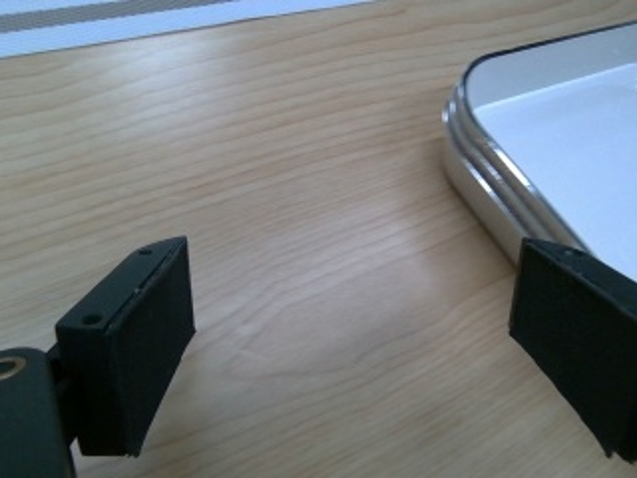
Out of the point at (620, 239) and the point at (283, 277), which one is the farther away? The point at (620, 239)
Is the point at (229, 142) nearer the camera than the point at (281, 453), or is it the reverse? The point at (281, 453)
Is the point at (345, 226) more than 20 cm from where the picture was taken? No
